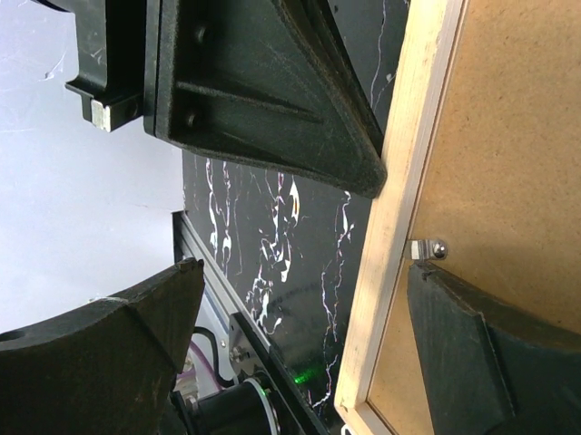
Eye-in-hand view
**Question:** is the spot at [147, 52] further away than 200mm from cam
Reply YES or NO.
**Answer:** NO

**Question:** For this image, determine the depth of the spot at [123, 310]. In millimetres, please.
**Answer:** 95mm

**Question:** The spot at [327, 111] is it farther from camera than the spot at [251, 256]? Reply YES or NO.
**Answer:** NO

